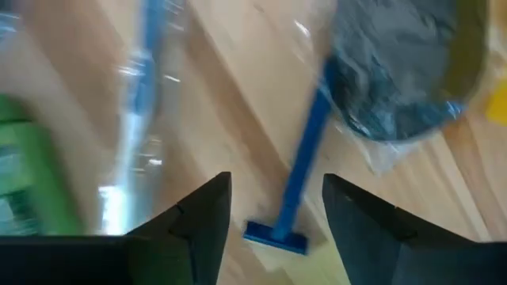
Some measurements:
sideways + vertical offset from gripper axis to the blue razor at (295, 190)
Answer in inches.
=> 0.5 right / 0.8 down
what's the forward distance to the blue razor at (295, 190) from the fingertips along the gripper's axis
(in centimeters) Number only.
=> 3.4
